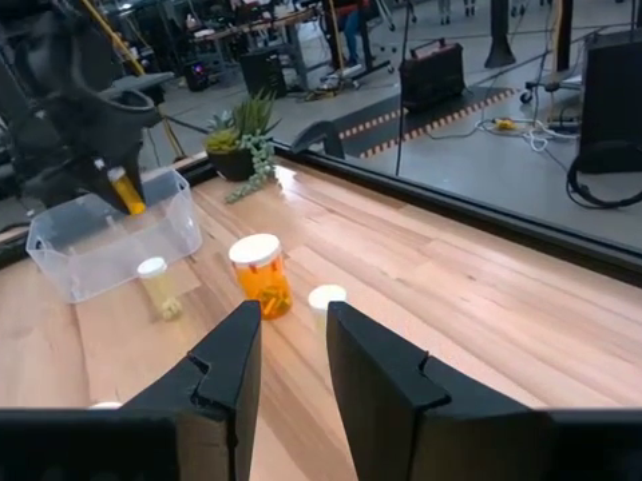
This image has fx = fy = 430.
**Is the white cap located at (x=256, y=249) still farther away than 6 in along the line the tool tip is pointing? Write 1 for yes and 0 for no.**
1

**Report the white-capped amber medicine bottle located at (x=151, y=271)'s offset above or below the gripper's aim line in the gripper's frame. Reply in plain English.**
The gripper's vertical error to the white-capped amber medicine bottle located at (x=151, y=271), expressed in its own frame, is 5.0 in down.

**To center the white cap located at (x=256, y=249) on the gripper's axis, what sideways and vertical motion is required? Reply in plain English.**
The alignment correction needed for the white cap located at (x=256, y=249) in the gripper's own frame is 0.5 in to the left and 3.2 in down.

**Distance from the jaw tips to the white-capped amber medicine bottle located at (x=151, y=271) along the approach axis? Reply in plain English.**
The white-capped amber medicine bottle located at (x=151, y=271) is 12.1 in ahead.

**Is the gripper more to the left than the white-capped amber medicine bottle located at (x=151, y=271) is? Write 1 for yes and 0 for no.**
0

